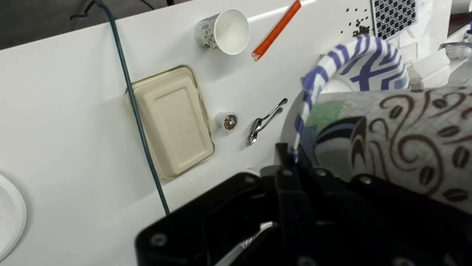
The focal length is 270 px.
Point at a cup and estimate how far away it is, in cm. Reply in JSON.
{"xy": [222, 30], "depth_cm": 54.2}
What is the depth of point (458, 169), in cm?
10.7
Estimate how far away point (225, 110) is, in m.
0.72
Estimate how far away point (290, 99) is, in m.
0.86
